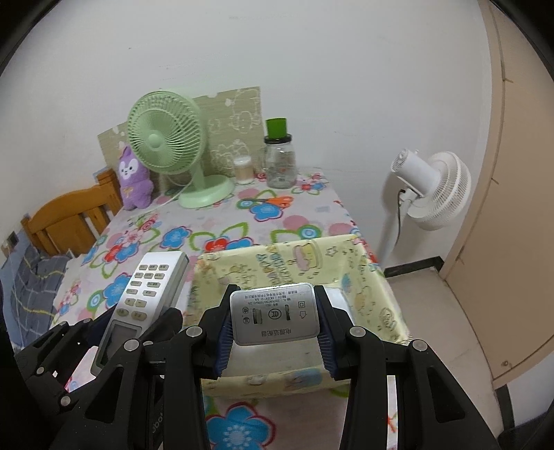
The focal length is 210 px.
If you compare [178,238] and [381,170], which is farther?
[381,170]

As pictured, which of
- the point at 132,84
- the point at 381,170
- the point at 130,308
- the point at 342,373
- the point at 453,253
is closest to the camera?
the point at 342,373

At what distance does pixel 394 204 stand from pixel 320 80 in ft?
1.904

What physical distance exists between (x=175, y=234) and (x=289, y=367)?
384mm

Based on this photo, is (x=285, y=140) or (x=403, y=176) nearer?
(x=285, y=140)

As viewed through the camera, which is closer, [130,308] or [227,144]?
[130,308]

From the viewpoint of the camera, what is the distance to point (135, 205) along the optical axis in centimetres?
58.8

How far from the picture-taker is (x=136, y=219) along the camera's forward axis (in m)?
0.539

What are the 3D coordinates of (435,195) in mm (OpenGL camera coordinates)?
(497, 131, -516)

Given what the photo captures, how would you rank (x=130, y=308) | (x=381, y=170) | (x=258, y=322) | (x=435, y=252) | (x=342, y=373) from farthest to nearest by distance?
(x=435, y=252), (x=381, y=170), (x=130, y=308), (x=258, y=322), (x=342, y=373)

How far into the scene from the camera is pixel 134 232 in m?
0.491

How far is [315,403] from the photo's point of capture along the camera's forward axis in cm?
18.5

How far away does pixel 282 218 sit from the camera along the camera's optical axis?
0.462 m

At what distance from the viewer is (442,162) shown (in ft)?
1.674

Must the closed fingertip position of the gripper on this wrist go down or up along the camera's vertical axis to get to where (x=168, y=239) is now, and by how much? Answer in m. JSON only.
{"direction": "up", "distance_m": 0.031}

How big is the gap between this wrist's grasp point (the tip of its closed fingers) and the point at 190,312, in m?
0.110

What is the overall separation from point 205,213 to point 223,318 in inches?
18.34

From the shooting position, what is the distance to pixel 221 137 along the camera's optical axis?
0.598m

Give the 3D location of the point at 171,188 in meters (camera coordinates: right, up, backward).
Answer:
(-0.364, 0.173, -0.675)

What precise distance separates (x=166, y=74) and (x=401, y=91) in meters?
0.757

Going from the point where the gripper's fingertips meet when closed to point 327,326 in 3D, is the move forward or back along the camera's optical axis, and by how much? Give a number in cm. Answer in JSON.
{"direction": "back", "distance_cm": 4.8}

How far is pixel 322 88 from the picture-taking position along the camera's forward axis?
0.518 meters

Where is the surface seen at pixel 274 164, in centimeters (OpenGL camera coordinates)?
(-0.2, 18.9, -52.9)

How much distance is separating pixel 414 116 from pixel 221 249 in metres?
0.779

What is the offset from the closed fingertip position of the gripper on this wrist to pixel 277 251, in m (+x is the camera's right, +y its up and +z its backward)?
(0.001, 0.020, -0.124)

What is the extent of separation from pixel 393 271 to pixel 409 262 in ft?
0.380

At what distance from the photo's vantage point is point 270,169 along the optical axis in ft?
1.783
